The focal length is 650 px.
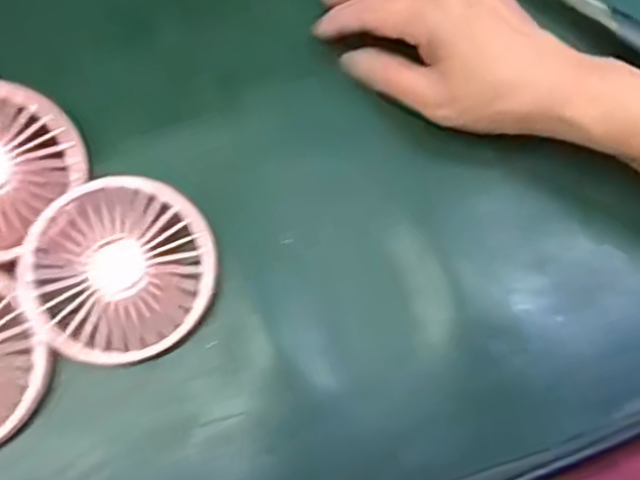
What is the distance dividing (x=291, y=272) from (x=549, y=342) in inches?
5.39

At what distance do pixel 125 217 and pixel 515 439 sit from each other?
8.68 inches

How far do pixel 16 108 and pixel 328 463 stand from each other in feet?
0.770

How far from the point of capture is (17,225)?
0.323 m

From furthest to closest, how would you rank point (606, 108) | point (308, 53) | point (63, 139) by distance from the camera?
point (308, 53), point (63, 139), point (606, 108)

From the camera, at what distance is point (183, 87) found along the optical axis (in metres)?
0.385

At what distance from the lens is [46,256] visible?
315mm

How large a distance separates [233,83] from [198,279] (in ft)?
0.433

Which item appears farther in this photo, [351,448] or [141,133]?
[141,133]

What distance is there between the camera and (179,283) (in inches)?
12.54

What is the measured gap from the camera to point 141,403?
31.4 centimetres

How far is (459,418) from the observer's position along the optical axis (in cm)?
32.3

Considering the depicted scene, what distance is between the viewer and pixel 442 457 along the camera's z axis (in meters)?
0.318

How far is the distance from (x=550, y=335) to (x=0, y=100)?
0.300 meters

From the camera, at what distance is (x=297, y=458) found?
1.012ft

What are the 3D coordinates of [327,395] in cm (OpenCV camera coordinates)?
(0.4, 7.7, 32.2)

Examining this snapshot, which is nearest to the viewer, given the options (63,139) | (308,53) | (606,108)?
(606,108)

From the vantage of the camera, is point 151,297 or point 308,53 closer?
point 151,297

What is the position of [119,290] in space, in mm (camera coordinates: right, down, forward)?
(-96, 24, 314)

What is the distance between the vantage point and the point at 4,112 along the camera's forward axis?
33.0 centimetres

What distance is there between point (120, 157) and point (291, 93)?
104mm

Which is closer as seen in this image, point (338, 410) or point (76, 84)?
point (338, 410)

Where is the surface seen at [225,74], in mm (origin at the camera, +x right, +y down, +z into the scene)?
(-56, -99, 390)
